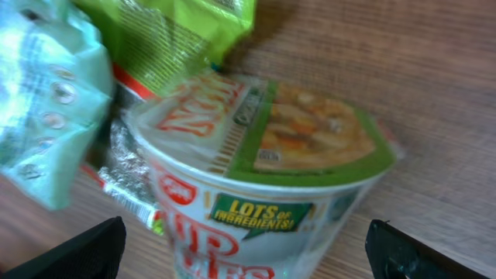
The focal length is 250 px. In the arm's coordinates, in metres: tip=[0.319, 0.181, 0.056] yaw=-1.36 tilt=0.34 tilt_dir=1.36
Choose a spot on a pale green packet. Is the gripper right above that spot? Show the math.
Pale green packet: pixel (56, 74)
Going straight down, the gripper lands at: (245, 231)
Offset right in the image ≈ -0.109 m
Offset up in the image ≈ 0.055 m
Image right, in the arm's axes = (cos(yaw), sin(yaw)) = (cos(-1.36), sin(-1.36)) = (0.209, -0.978)
Image up, in the arm's axes = (-sin(yaw), cos(yaw)) = (0.978, 0.209)
Move = offset right * image right + offset up * image up = -0.109 * (0.209, -0.978) + 0.055 * (0.978, 0.209) = (0.031, 0.118) m
Goal = tip + move = (0.319, 0.181) + (0.031, 0.118) = (0.350, 0.299) m
Distance to move = sqrt(0.031^2 + 0.118^2) = 0.122 m
Lined up (within 0.02 m)? 0.122 >= 0.02, so no
